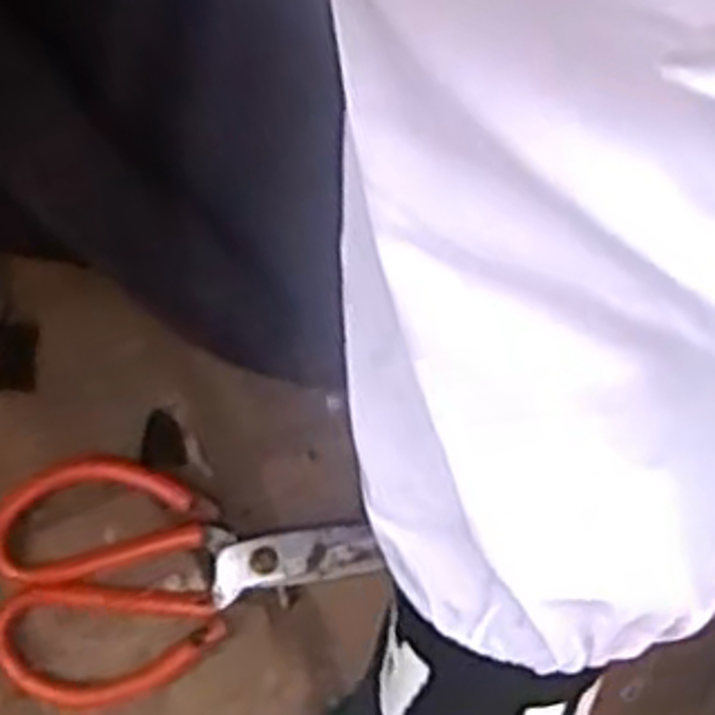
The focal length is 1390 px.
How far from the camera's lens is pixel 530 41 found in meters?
0.24

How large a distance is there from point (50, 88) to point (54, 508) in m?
0.21

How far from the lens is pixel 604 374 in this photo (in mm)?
288

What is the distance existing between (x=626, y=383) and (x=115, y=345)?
392 mm

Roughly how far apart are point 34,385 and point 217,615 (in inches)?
5.51

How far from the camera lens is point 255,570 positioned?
0.59m

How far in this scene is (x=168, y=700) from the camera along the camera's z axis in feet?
1.89

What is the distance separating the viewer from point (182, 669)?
0.58m

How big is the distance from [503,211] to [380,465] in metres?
0.08

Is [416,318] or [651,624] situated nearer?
[416,318]

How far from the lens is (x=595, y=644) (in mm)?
330

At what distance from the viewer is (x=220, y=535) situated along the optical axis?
60.1cm

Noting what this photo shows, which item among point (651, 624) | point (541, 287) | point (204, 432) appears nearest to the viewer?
point (541, 287)

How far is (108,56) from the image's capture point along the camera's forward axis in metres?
0.47

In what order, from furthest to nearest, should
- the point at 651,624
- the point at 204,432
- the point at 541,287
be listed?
the point at 204,432 > the point at 651,624 > the point at 541,287

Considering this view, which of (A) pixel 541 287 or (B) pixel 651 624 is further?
(B) pixel 651 624

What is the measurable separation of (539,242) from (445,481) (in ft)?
0.24

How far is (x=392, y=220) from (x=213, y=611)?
33.9 cm

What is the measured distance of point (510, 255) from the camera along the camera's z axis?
0.28 meters

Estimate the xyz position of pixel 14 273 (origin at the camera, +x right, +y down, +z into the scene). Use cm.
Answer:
(-16.1, -3.9, 65.8)

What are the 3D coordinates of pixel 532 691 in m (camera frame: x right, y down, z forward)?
(0.044, 0.084, 0.346)

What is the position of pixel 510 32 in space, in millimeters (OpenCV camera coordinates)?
(26, -55, 243)
